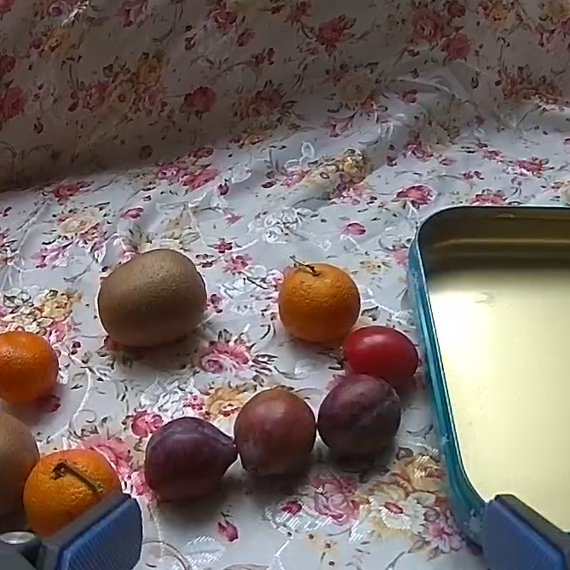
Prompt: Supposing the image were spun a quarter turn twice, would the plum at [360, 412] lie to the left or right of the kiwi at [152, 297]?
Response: Left

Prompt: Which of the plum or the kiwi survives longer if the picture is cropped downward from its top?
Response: The plum

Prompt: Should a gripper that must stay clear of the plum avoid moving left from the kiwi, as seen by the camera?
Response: No

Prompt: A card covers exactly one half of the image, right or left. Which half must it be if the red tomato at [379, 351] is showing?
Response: Left

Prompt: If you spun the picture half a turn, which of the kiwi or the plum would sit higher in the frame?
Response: The plum

